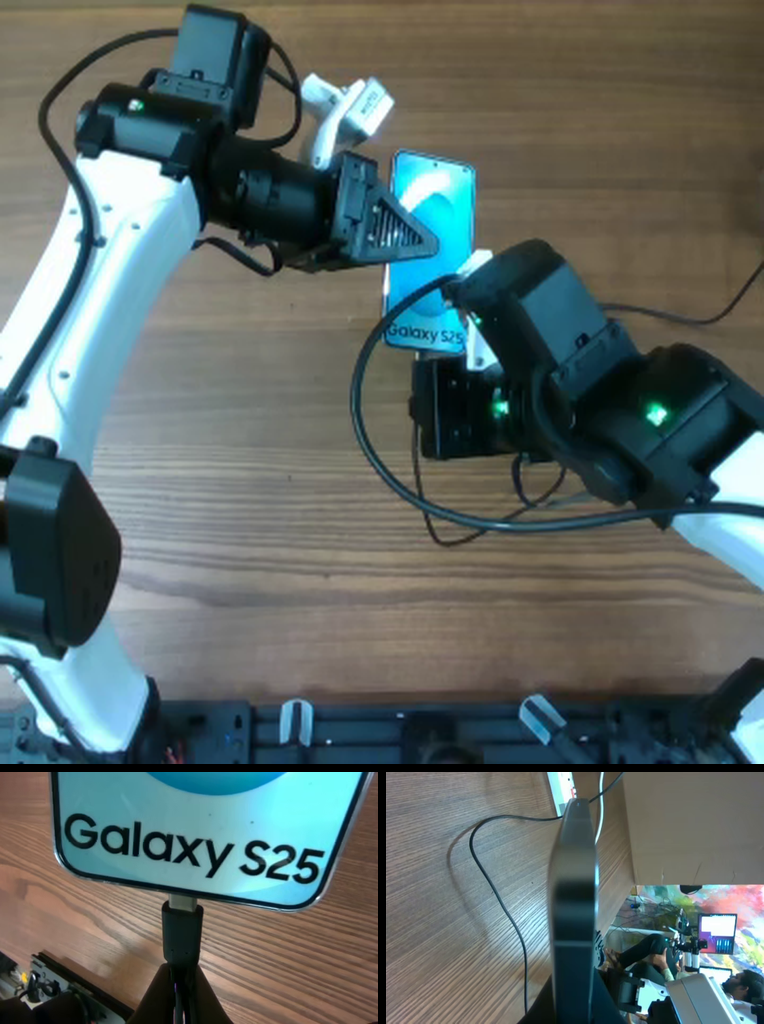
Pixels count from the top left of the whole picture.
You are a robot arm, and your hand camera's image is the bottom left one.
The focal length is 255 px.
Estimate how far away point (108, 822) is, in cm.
6.1
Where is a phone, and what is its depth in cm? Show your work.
Position in the image: (206, 812)
Opposite edges: (53, 834), (349, 834)
Size in the image = 349 - 53 = 296 px
True size ≈ 7.0 cm
Distance = focal length * true size / size in the image = 255 * 7.0 / 296 = 6.0 cm
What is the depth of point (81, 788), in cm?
5.8
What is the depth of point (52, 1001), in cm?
37.5
